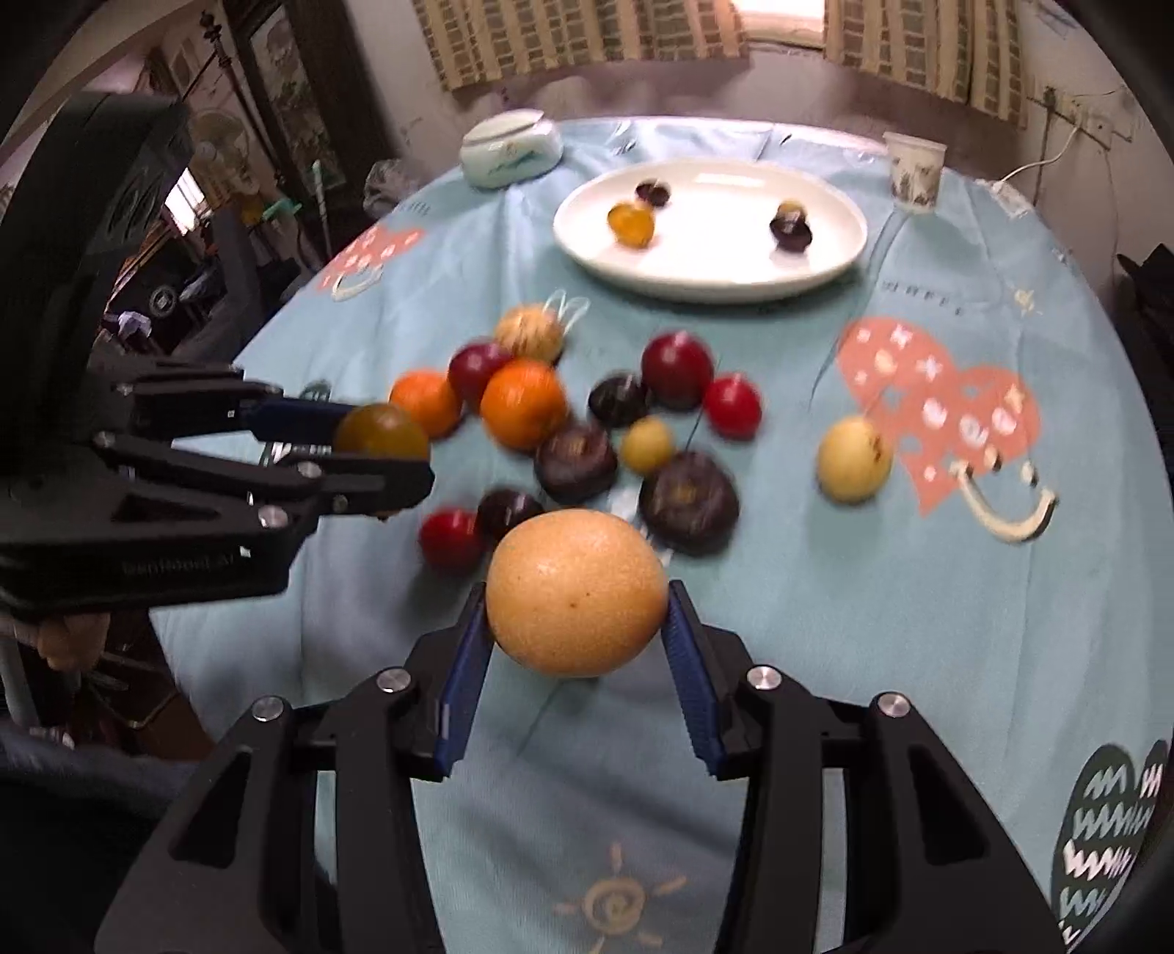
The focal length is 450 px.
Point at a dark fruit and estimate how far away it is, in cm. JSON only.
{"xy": [621, 398], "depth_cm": 22.7}
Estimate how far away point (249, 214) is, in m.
1.578
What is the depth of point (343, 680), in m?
0.186
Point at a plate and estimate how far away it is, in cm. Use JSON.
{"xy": [711, 249], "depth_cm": 30.9}
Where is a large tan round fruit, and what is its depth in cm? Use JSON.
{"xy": [577, 591], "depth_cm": 9.7}
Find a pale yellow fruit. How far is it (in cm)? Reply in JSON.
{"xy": [853, 465], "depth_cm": 16.9}
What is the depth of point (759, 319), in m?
0.262
